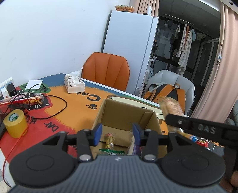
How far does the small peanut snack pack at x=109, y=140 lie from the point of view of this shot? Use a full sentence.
In camera coordinates, the small peanut snack pack at x=109, y=140 has a depth of 0.28 m.
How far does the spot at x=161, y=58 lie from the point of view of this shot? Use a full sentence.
In camera coordinates, the spot at x=161, y=58 has a depth of 2.96 m.
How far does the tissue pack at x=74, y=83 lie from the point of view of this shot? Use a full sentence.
In camera coordinates, the tissue pack at x=74, y=83 has a depth of 0.50 m.
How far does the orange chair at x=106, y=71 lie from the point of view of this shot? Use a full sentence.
In camera coordinates, the orange chair at x=106, y=71 has a depth of 1.13 m.
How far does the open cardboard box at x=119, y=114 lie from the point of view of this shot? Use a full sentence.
In camera coordinates, the open cardboard box at x=119, y=114 has a depth of 0.33 m.
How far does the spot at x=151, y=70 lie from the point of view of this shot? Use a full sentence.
In camera coordinates, the spot at x=151, y=70 has a depth of 1.79 m.
